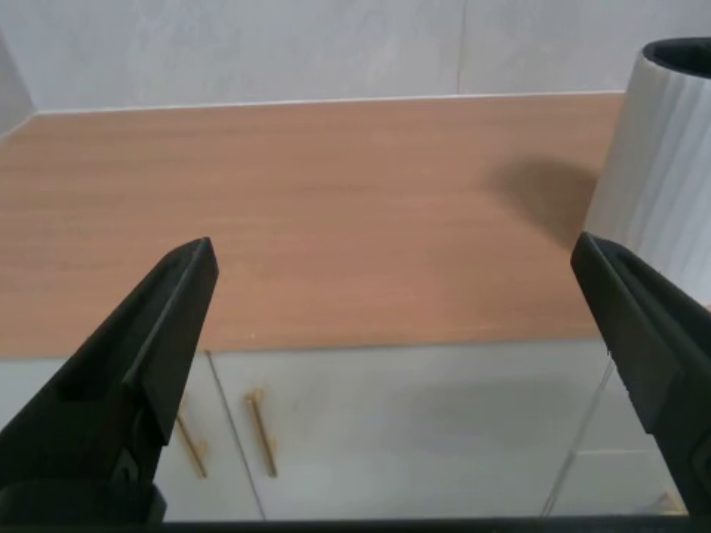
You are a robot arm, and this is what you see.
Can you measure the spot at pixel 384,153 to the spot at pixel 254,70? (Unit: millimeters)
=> 313 millimetres
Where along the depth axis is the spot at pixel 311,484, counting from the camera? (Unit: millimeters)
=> 581 millimetres
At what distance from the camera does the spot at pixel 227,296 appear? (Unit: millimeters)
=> 423 millimetres
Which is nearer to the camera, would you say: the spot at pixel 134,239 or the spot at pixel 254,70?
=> The spot at pixel 134,239
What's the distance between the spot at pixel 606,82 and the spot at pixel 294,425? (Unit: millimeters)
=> 762 millimetres
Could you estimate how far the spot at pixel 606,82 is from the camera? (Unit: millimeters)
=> 813 millimetres
